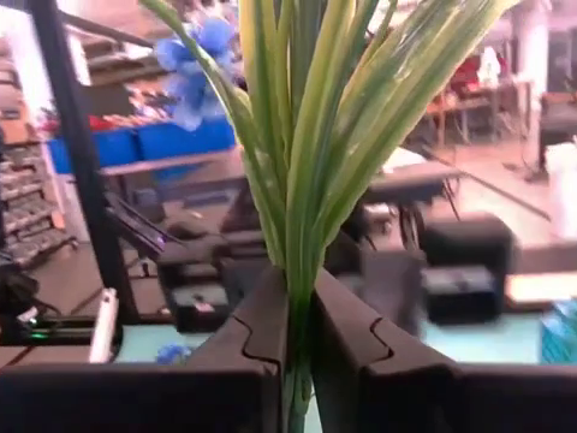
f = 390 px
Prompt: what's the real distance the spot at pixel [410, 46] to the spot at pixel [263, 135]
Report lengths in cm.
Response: The distance is about 3.9 cm.

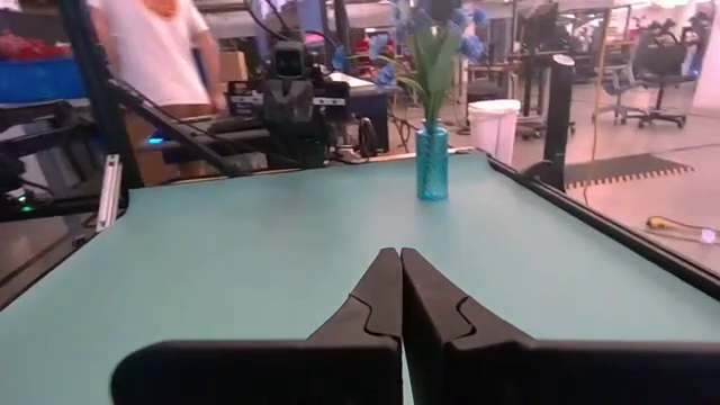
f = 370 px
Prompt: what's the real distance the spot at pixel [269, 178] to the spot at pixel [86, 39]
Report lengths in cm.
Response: The distance is about 37.2 cm.

